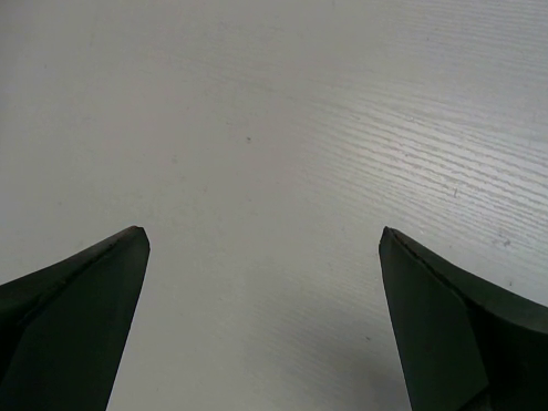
[request] Quick one: depth of the point at (164, 92)?
[reply] 36.8 cm.
[request] Which is farther away in this picture, the point at (126, 146) or the point at (239, 356)?
[reply] The point at (126, 146).
[request] camera to the point at (174, 162) distance pls
[reply] 35.7 cm.
